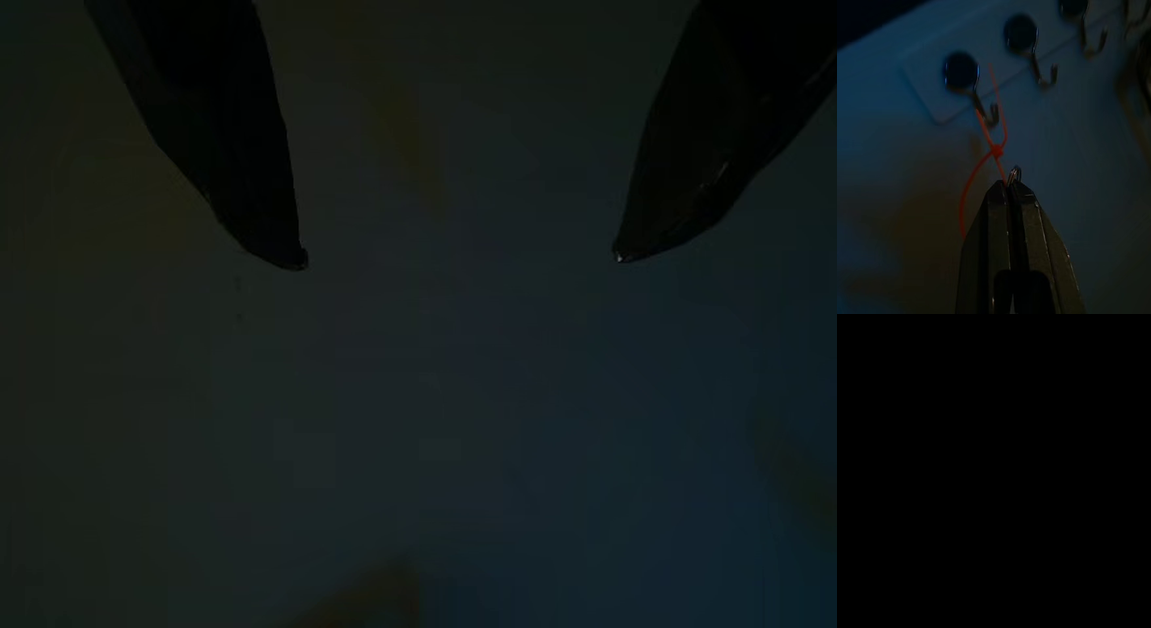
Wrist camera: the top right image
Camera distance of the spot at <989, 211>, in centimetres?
8.4 cm

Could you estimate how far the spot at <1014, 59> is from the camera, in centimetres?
15.0 cm

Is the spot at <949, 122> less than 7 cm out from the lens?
no

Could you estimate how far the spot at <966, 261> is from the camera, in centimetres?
7.4 cm

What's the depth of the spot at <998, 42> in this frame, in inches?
5.7 in

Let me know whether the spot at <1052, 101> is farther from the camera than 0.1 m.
yes

